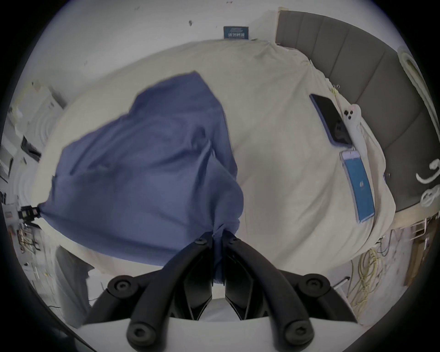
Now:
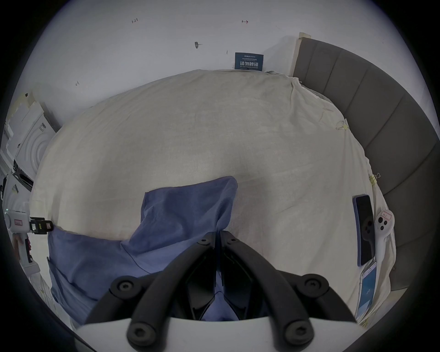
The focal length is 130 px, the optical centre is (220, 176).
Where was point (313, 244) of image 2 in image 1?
[266, 104]
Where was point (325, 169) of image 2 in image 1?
[278, 75]
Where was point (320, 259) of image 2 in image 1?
[276, 114]
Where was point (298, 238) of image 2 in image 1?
[252, 98]
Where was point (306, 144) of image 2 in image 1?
[264, 66]
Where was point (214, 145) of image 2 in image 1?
[197, 68]
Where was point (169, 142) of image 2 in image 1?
[168, 72]
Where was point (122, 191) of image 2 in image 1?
[133, 98]
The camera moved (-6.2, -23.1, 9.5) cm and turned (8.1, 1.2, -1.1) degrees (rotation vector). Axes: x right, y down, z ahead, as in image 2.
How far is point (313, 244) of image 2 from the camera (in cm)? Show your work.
Same point in image 1: (266, 104)
Lens distortion: too large to triangulate
Estimated depth ~ 16.4 cm
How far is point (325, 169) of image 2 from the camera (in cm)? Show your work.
Same point in image 1: (278, 75)
Lens distortion: too large to triangulate
Estimated depth ~ 22.5 cm
